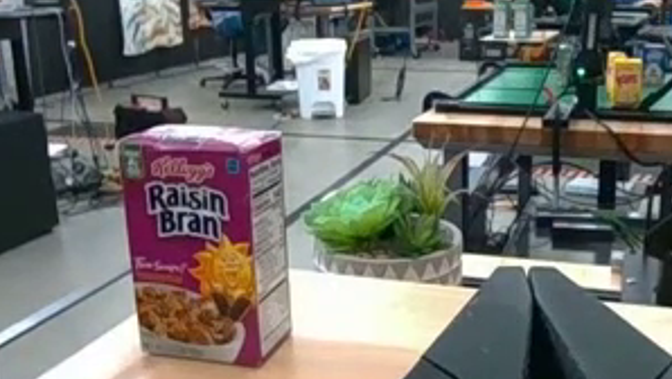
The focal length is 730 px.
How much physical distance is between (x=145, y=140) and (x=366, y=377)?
169 mm

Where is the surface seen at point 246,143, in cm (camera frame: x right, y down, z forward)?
(-4.4, -2.4, 39.0)

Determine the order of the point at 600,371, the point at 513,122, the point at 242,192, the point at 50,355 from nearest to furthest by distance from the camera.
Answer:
the point at 600,371
the point at 242,192
the point at 513,122
the point at 50,355

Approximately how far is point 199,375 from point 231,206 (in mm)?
95

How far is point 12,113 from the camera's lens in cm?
345.1

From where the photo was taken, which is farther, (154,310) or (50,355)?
(50,355)

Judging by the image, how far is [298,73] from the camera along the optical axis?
504.4 centimetres

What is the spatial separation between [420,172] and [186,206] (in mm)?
313

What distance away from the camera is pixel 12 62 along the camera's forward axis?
12.912 feet

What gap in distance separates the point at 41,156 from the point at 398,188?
10.262ft

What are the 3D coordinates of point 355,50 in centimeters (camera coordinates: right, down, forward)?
(14.8, -96.3, 510.8)

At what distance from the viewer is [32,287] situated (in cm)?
296.1

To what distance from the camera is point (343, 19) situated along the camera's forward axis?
16.912 ft

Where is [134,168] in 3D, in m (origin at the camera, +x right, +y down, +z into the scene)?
(-0.102, -0.011, 0.403)

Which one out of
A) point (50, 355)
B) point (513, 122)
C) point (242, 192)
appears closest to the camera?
point (242, 192)

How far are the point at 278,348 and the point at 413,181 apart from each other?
271mm

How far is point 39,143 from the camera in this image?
3.469 m

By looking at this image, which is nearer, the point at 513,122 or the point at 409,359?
the point at 409,359

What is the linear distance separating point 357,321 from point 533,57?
2073mm

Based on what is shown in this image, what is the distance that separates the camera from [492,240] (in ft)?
8.367

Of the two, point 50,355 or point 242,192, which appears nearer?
point 242,192

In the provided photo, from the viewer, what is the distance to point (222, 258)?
0.396 m

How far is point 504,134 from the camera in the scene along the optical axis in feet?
5.582
